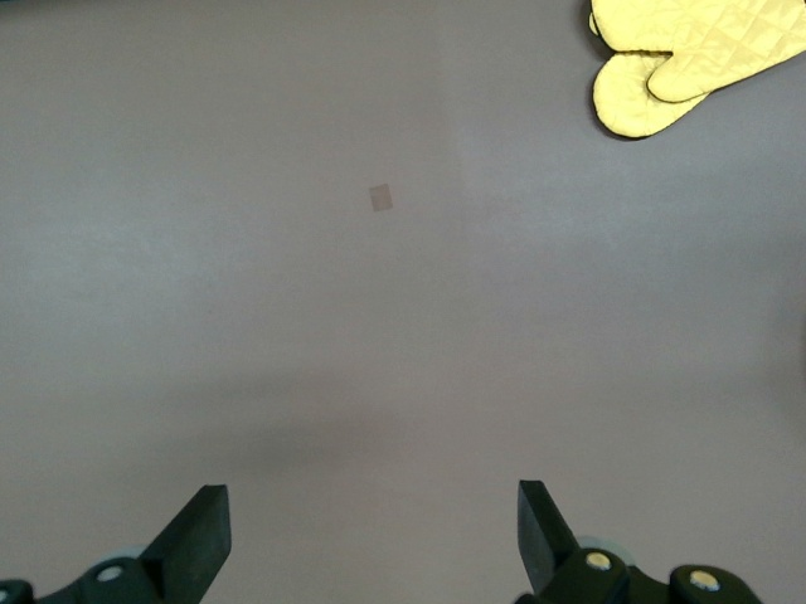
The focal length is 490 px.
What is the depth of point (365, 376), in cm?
59.8
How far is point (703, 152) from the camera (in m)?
0.568
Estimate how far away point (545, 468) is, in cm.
59.7
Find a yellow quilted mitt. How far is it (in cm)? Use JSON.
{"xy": [627, 110], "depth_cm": 55.2}
